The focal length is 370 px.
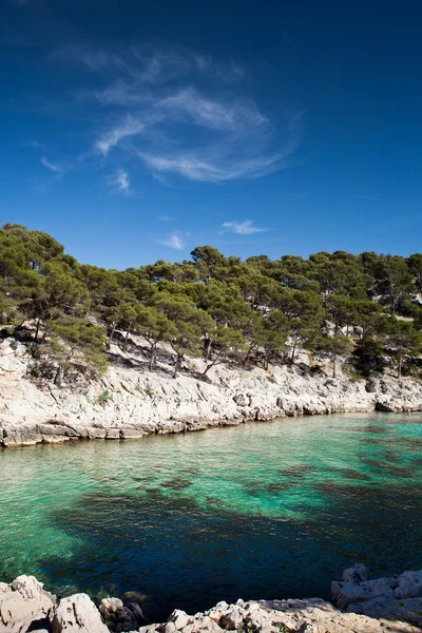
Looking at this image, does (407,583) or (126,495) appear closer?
(407,583)

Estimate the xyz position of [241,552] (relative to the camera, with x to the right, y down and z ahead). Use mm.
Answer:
(990, 7761, 12195)

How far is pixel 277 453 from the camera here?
26609 millimetres

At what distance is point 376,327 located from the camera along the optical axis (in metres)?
67.4

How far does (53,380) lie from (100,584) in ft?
86.2

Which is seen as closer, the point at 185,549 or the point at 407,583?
the point at 407,583

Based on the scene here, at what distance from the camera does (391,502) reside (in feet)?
55.5

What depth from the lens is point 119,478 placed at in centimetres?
1984

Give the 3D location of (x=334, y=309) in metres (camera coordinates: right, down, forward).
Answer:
(24.82, -1.37, 74.19)

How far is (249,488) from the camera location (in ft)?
60.3

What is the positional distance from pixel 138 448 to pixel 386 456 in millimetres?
17788

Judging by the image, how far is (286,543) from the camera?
12844mm

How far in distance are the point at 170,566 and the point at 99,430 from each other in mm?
20713

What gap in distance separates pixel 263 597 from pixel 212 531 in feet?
13.9

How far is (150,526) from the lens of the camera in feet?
45.9

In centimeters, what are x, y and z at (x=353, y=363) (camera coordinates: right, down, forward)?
(2537, 833, 6575)

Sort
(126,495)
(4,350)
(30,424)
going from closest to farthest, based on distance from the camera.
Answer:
1. (126,495)
2. (30,424)
3. (4,350)

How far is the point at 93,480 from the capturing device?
19.4 metres

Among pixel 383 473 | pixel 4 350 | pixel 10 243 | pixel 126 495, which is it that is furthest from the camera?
pixel 10 243

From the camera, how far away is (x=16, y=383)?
103 ft

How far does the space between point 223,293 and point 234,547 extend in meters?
51.1

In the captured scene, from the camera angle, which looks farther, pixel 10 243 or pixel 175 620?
pixel 10 243

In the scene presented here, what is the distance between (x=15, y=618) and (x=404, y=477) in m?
20.1
